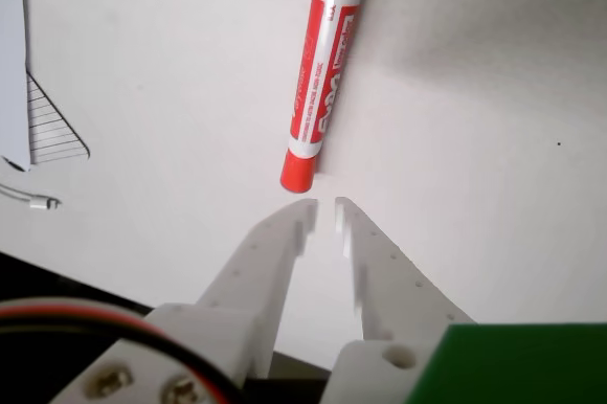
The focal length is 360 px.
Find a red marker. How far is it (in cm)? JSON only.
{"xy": [334, 3], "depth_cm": 13.1}
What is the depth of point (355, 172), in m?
0.202
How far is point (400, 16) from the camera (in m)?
0.148
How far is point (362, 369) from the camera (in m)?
0.063
